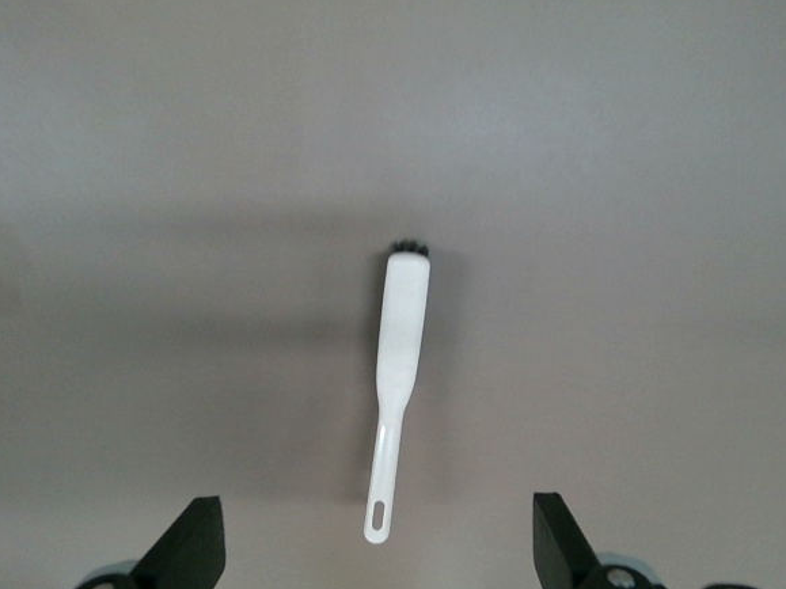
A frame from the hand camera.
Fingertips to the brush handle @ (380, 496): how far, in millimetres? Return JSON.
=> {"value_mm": 354}
